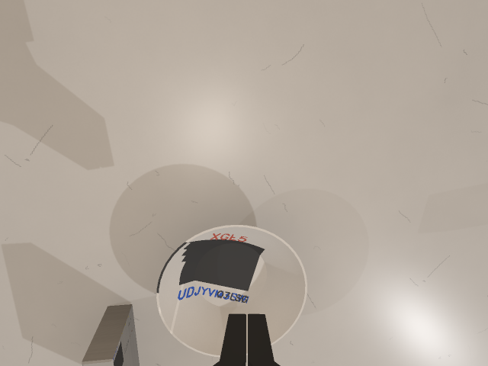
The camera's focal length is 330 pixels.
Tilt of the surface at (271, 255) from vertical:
45°
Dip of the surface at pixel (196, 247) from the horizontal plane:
46°
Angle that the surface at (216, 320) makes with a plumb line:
46°
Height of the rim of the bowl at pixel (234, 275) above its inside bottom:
0.019 m
